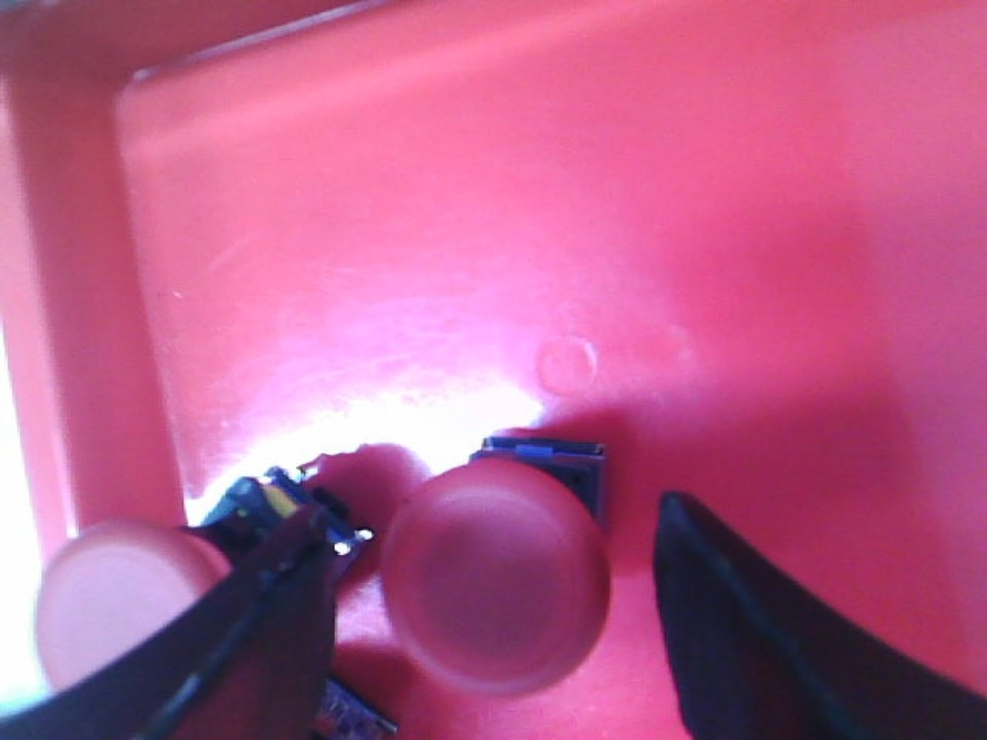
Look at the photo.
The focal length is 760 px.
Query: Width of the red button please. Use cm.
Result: 3.8 cm
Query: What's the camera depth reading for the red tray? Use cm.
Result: 20.3 cm
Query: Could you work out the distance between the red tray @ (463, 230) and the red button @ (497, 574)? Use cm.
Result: 10.7 cm
